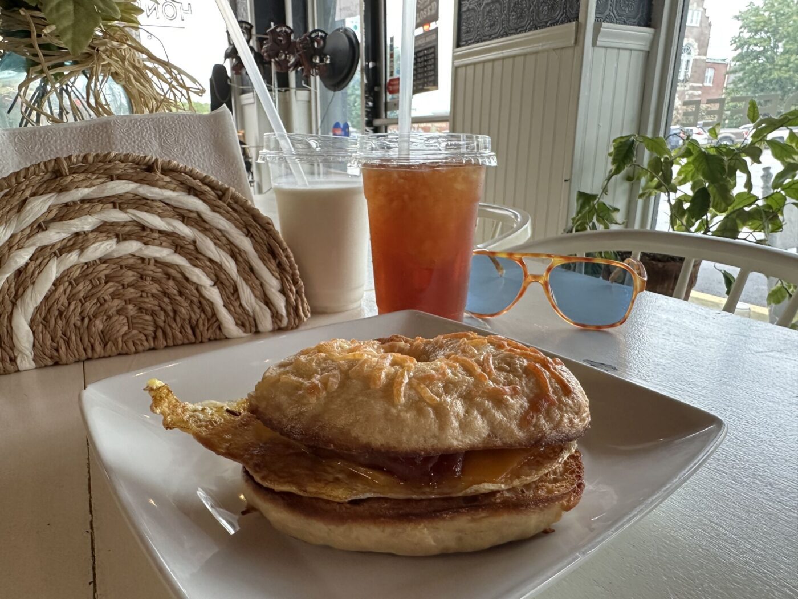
I want the one farther from the camera, the surface at (x=610, y=391) or the tortoiseshell sunglasses.
1: the surface at (x=610, y=391)
2: the tortoiseshell sunglasses
-> 2
Can you measure the toasted bagel at (x=421, y=397) to the clear plastic cup at (x=422, y=217)?
1: 23 centimetres
2: 15 centimetres
3: 10 centimetres
4: 7 centimetres
-> 1
What's the distance from my viewpoint to the bagel bottom half?
1: 47 centimetres
2: 23 centimetres
-> 2
distance camera the breakfast sandwich
1: 23 centimetres
2: 48 centimetres
3: 97 centimetres
4: 197 centimetres
-> 1
Which would the camera see as farther away: the toasted bagel at (x=421, y=397) or the clear plastic cup at (x=422, y=217)?
1: the toasted bagel
2: the clear plastic cup
-> 2
